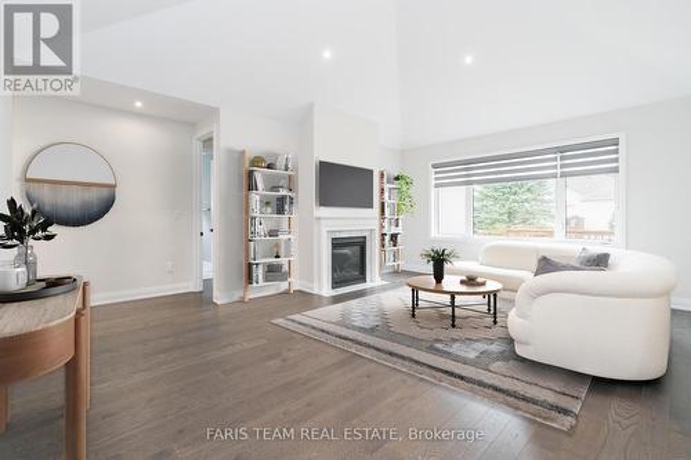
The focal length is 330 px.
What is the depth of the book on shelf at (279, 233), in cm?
480.9
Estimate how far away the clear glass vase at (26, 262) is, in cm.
157.0
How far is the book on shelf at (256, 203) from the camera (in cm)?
444.5
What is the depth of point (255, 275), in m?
4.445
